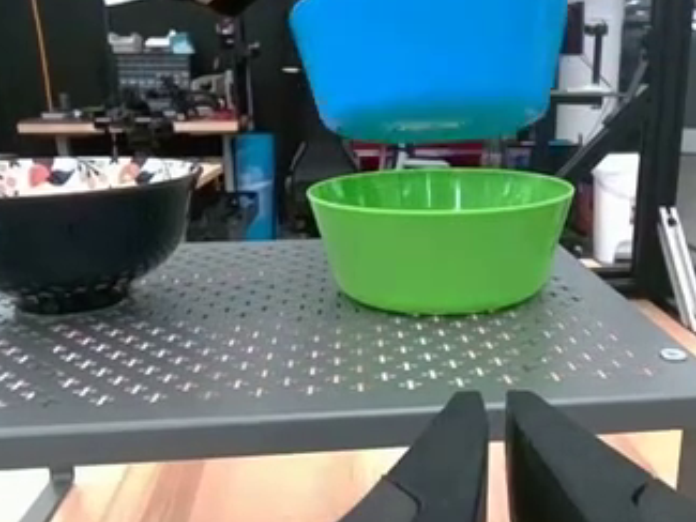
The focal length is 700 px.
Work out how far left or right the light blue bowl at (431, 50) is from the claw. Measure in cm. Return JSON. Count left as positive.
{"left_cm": 1.2}
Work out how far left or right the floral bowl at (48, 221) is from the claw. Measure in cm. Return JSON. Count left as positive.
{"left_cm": 14.9}
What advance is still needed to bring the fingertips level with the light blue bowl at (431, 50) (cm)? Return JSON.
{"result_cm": 16.5}
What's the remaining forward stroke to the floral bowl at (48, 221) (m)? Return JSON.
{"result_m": 0.144}
